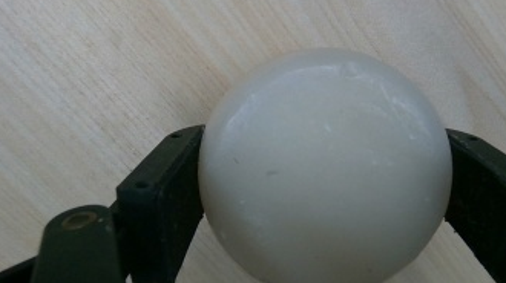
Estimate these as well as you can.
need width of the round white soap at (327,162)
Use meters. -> 0.061 meters.
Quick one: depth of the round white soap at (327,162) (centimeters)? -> 7.5 centimeters.
